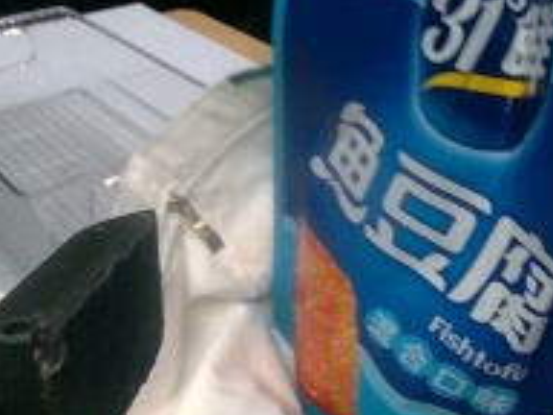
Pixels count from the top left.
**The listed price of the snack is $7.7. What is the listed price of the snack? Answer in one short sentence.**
The listed price is $7.7.

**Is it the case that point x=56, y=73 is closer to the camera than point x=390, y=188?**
No

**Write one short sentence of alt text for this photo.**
A blue fish tofu package stands beside white fabric with a zipper, with clear plastic items behind.

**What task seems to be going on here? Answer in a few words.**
Handling items on a cluttered surface

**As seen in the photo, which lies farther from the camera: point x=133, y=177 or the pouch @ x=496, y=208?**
Point x=133, y=177

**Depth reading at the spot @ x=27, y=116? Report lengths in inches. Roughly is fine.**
22 in

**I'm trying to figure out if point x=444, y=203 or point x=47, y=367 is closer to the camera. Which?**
Point x=47, y=367

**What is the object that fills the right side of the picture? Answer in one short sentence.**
It is a blue package of fish tofu.

